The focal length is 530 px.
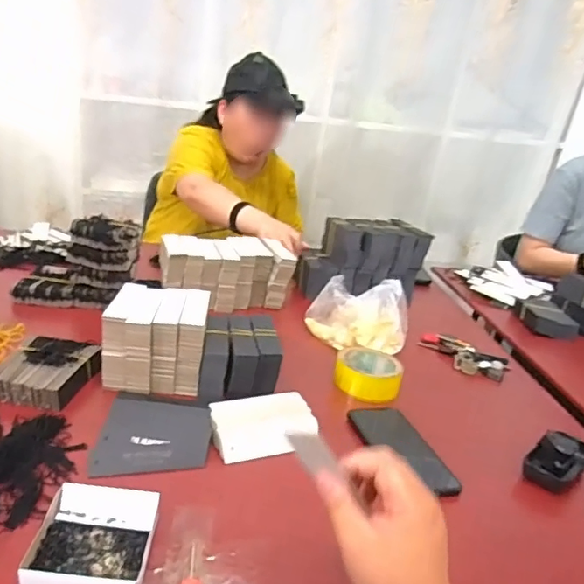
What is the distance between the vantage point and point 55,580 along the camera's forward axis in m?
0.386

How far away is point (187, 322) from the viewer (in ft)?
2.234

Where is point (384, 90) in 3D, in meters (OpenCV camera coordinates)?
(0.305, -0.686, 1.941)

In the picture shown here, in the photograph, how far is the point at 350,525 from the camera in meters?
0.357

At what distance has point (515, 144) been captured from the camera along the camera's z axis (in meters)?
1.994

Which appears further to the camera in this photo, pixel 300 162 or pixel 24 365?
pixel 300 162

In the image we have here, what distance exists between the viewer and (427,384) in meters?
0.957

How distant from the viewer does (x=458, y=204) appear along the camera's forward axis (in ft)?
6.880

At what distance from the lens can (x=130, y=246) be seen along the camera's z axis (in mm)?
912

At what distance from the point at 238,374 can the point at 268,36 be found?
1415 millimetres

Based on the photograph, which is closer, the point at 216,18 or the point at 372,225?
the point at 372,225

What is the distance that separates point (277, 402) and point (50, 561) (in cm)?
33.1

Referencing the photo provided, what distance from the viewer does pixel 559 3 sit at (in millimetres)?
1895

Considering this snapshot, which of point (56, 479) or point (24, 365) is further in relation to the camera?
point (24, 365)

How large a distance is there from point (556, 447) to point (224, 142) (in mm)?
1142

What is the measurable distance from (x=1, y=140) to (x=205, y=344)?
1.511m

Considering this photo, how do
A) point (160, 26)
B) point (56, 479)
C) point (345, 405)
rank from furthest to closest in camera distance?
1. point (160, 26)
2. point (345, 405)
3. point (56, 479)

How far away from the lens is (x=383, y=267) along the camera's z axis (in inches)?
44.02

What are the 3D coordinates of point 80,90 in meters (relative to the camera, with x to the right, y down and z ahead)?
(-0.731, -0.682, 1.801)

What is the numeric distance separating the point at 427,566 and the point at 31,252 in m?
1.036

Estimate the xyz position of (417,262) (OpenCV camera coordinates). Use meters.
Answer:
(0.251, -0.054, 1.130)

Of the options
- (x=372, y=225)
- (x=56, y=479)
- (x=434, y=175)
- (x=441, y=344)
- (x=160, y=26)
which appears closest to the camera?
(x=56, y=479)

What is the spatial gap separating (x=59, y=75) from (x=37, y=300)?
119.2 centimetres
